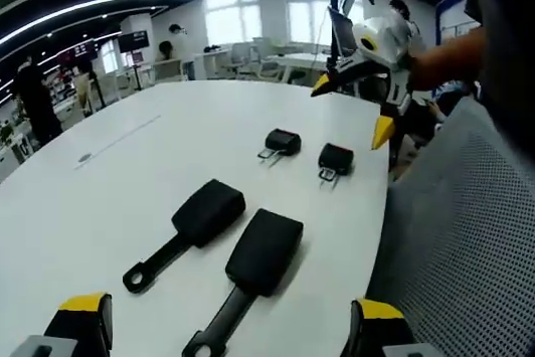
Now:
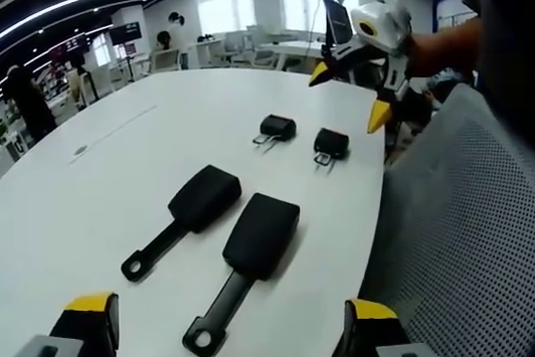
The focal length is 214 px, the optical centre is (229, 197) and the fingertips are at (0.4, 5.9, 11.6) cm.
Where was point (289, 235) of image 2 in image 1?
[292, 252]
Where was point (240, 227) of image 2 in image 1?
[244, 243]
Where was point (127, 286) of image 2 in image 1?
[127, 297]
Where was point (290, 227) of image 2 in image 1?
[293, 244]
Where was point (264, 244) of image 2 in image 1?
[267, 261]
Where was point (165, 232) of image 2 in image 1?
[168, 245]
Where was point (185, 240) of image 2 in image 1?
[188, 254]
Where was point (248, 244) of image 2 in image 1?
[251, 260]
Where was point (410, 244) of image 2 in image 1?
[412, 259]
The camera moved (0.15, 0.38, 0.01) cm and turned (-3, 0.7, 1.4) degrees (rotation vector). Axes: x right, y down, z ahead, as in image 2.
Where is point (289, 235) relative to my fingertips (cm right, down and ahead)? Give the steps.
Same point in image 1: (292, 252)
Lens distortion: small
With the camera's turn undone = (292, 252) rotated by (3, -0.7, -1.4) degrees = (290, 239)
Parallax in y = 239 - 235 = 4 px, too small to triangulate
Depth ≈ 19.2 cm
Right of the camera ≈ 5.6 cm
Down from the camera ≈ 3.6 cm
Offset = (right, down, depth) - fingertips = (5.6, 3.6, 19.2) - (0.4, 5.9, 11.6) = (5.2, -2.3, 7.6) cm
Between the fingers? no
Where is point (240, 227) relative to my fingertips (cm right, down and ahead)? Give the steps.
Same point in image 1: (244, 243)
Lens distortion: small
With the camera's turn undone = (244, 243) rotated by (3, -0.7, -1.4) degrees = (242, 231)
Parallax in y = 231 - 227 = 4 px, too small to triangulate
Depth ≈ 19.4 cm
Right of the camera = (x - centre x) × depth / focal length = (240 - 229) × 19.4 / 214 = 1.0 cm
Down from the camera = (y - centre y) × depth / focal length = (227 - 197) × 19.4 / 214 = 2.7 cm
Offset = (right, down, depth) - fingertips = (1.0, 2.7, 19.4) - (0.4, 5.9, 11.6) = (0.6, -3.2, 7.8) cm
Between the fingers? no
